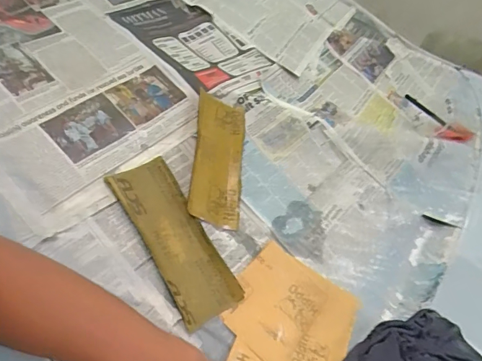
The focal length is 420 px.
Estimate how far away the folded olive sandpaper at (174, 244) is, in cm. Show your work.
Edge pixels: (136, 167), (218, 316)
Physical span ≈ 22.8 cm
Span in the image = √((218 - 136)² + (316 - 167)²) = 170 px
Depth = focal length × physical span / span in the image = 420 × 22.8 / 170 = 56.3 cm
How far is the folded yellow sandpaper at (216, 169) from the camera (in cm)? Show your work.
Edge pixels: (221, 101), (213, 226)
Physical span ≈ 19.5 cm
Span in the image = √((221 - 213)² + (226 - 101)²) = 125 px
Depth = focal length × physical span / span in the image = 420 × 19.5 / 125 = 65.5 cm
